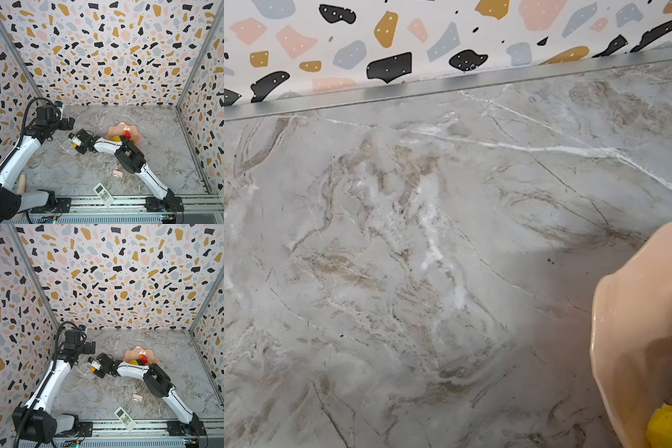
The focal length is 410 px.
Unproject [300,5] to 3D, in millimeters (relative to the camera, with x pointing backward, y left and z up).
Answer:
(-414, 149, 210)

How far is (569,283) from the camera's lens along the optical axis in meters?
0.45

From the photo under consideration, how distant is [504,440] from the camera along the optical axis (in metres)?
0.36

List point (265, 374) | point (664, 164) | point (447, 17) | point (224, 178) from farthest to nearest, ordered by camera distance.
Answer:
point (664, 164) → point (447, 17) → point (224, 178) → point (265, 374)

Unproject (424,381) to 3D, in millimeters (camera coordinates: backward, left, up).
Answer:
(-361, 21, -126)

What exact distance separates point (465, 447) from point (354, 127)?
1.053ft

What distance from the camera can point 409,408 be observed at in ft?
1.13

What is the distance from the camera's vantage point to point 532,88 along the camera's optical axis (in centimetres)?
57.1

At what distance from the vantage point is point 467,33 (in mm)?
541

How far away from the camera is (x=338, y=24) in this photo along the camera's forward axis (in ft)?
1.48

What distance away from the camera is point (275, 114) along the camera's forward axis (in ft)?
1.49

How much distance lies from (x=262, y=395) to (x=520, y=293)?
0.25 m

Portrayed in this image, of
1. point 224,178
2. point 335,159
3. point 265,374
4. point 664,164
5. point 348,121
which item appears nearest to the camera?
point 265,374

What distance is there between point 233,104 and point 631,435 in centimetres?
48.8

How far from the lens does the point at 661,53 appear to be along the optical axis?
2.200 ft

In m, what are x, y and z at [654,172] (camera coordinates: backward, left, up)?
(-0.550, -0.202, 0.048)

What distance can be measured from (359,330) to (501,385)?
0.413 ft

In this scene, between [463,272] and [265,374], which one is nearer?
[265,374]

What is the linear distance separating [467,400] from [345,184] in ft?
0.74

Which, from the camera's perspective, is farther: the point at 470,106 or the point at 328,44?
the point at 470,106

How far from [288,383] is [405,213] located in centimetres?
19.8

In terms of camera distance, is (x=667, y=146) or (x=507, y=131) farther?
(x=667, y=146)

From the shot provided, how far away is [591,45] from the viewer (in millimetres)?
642
